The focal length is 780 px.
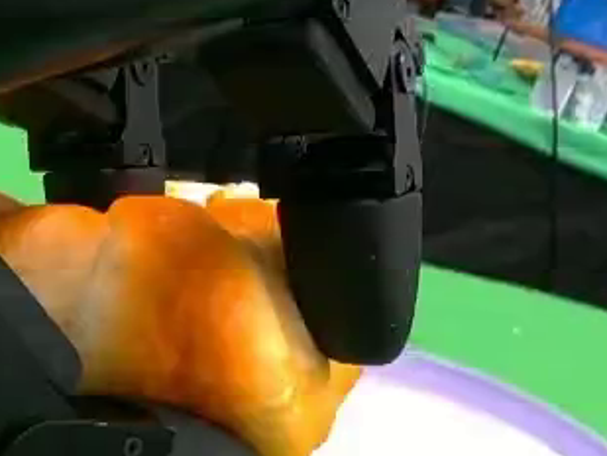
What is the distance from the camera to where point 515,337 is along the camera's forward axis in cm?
50.6

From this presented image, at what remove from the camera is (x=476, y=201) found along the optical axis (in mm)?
1018

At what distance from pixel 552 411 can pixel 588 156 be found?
710mm

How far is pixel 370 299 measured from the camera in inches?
4.95

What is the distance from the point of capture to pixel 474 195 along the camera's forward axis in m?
1.01

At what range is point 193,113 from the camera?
96.4 centimetres

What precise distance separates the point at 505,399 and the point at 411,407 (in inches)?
1.88

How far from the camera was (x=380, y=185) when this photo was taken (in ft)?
0.41

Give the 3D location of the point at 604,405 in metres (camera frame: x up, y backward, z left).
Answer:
(-0.104, -0.451, -0.175)

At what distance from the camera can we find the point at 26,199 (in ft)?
1.54

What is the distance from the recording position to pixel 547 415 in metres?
0.37

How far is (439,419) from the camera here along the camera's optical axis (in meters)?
0.36

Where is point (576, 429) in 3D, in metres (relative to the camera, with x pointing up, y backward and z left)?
(-0.094, -0.359, -0.126)

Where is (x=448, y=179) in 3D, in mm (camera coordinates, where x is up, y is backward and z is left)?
(63, -1004, -188)
